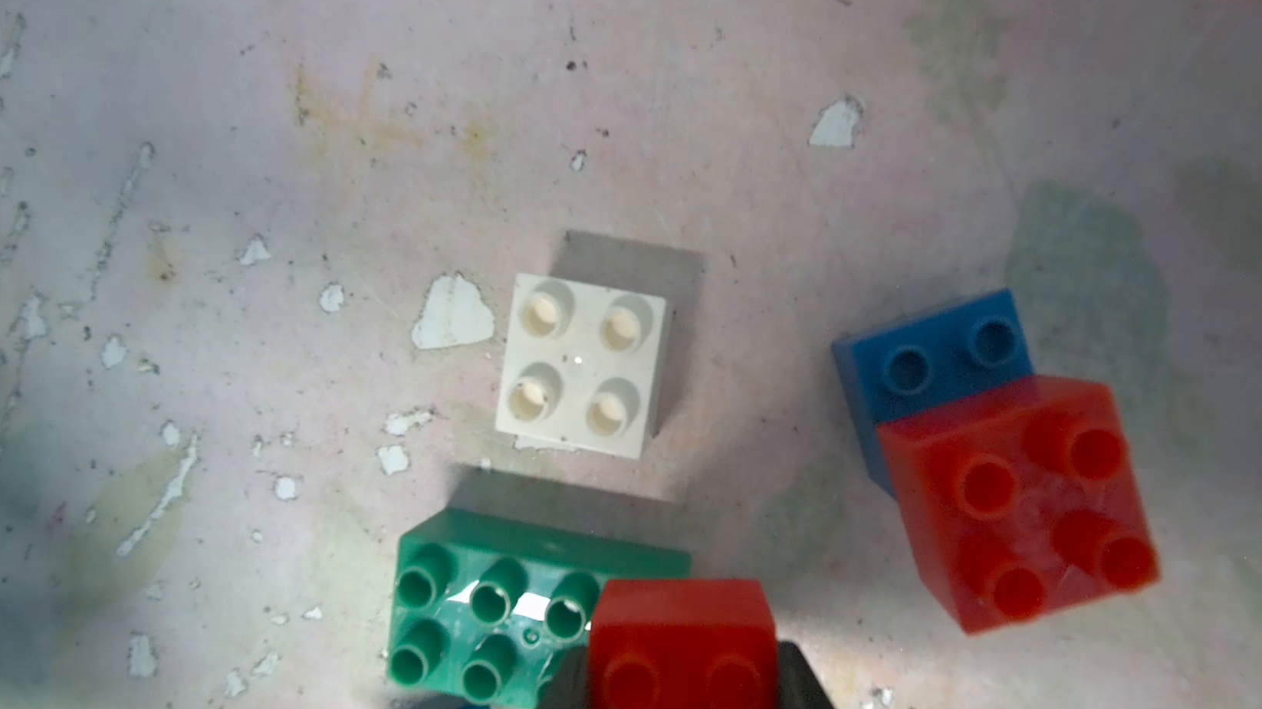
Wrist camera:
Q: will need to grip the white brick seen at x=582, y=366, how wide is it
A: 3.2 centimeters
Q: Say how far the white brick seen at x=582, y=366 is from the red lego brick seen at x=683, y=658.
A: 5.4 centimeters
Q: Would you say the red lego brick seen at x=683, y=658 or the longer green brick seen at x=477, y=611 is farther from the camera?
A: the longer green brick
